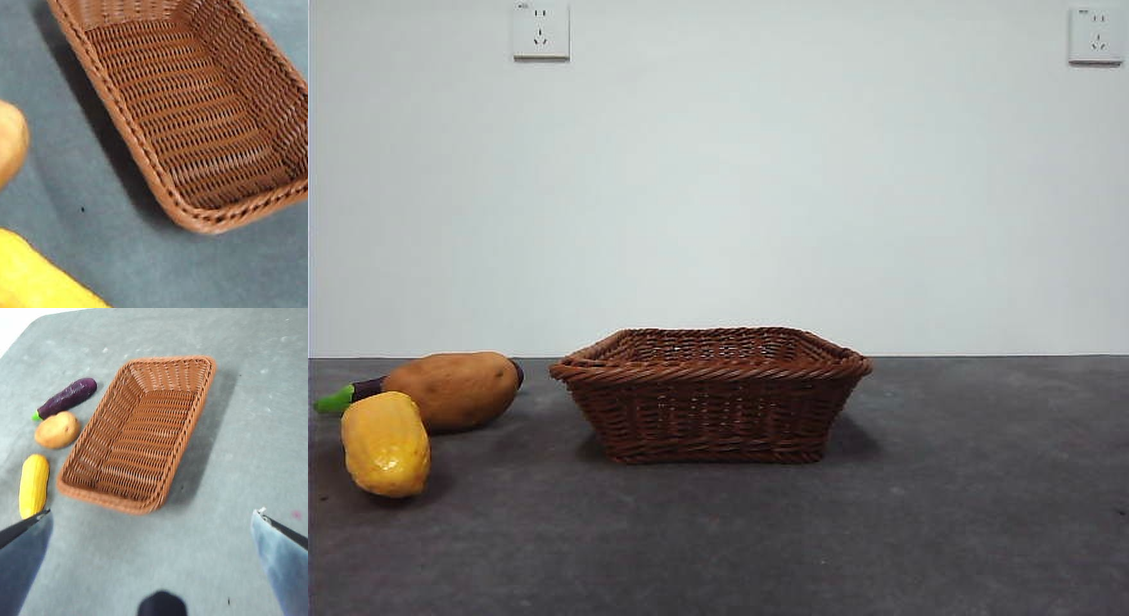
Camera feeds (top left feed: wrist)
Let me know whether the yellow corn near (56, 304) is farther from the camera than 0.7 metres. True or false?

False.

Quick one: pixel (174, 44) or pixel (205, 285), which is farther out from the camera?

Pixel (174, 44).

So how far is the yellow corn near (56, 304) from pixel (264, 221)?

Roughly 0.203 metres.

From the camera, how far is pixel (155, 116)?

Roughly 0.496 metres.

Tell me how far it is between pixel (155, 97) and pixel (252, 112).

Roughly 0.099 metres.

